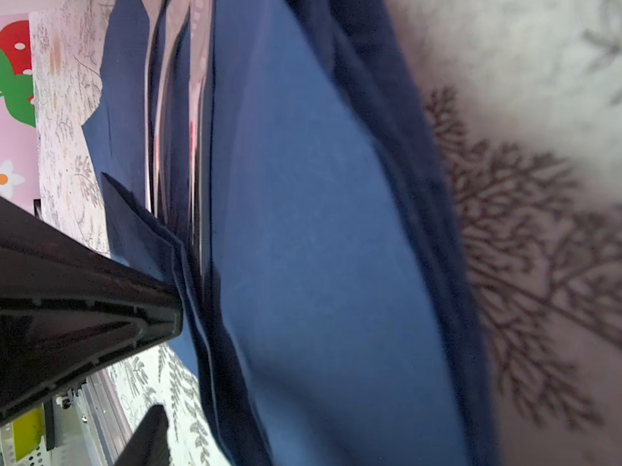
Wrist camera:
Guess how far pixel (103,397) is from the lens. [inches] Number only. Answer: 11.7
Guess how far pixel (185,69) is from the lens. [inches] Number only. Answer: 4.8
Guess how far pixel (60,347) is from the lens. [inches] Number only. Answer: 4.6
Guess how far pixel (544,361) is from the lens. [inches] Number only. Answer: 2.5
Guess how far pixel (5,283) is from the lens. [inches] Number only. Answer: 3.4
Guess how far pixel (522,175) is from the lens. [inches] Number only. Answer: 2.4
